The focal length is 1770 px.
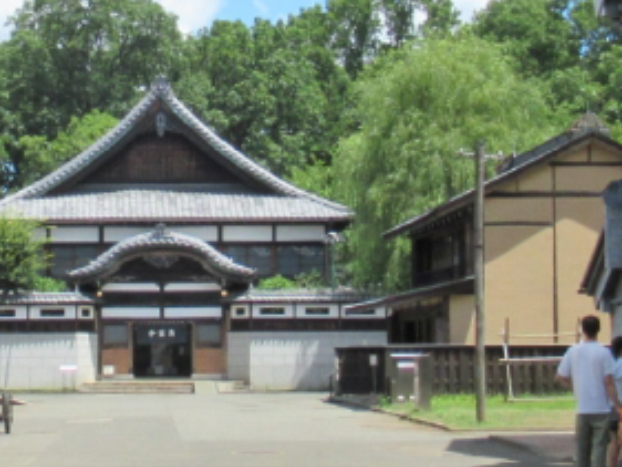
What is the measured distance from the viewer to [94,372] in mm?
60846

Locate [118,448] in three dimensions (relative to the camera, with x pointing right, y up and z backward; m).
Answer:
(-2.93, -3.26, -26.92)

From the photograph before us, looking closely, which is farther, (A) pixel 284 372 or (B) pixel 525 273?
(A) pixel 284 372

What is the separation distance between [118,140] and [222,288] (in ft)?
29.3

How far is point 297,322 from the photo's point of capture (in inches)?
2350

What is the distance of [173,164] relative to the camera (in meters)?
68.2

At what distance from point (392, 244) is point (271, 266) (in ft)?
32.5

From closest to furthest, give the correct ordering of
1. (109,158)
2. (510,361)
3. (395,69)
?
(510,361), (395,69), (109,158)

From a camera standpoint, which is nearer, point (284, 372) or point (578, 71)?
point (284, 372)

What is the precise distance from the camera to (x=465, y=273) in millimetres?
47856

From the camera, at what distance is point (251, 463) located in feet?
76.1

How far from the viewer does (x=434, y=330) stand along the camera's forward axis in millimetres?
51466

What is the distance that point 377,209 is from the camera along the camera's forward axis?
186 ft

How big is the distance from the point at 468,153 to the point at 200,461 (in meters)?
32.4

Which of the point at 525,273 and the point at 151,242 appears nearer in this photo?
the point at 525,273

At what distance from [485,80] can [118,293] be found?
14901 millimetres

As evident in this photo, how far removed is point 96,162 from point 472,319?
24217 mm

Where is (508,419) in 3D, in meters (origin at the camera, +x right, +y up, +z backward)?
(3.68, -3.48, -33.90)

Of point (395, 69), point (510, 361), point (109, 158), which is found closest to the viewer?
point (510, 361)

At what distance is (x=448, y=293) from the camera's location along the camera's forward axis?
4778cm

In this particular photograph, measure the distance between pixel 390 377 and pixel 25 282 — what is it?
2059cm

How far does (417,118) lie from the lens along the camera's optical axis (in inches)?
2203

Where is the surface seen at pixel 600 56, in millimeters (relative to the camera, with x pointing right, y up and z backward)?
(12985, 7981, -80637)
